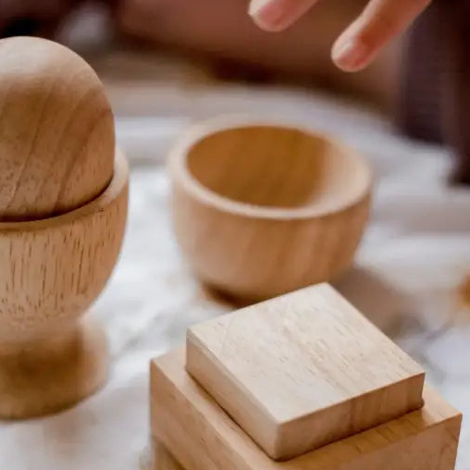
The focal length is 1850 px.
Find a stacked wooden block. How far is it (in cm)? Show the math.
Pixel: (301, 419)
Opposite edges: (151, 380), (453, 458)
Apparent size = √((453 − 151)² + (458 − 380)²) = 312 px
True size ≈ 6.8 cm
Depth = focal length × true size / apparent size = 1850 × 6.8 / 312 = 40.3 cm
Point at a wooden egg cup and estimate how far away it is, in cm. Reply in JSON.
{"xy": [16, 297], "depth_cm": 40.5}
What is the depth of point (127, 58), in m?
0.586
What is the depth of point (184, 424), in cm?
41.2
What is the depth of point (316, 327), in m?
0.411
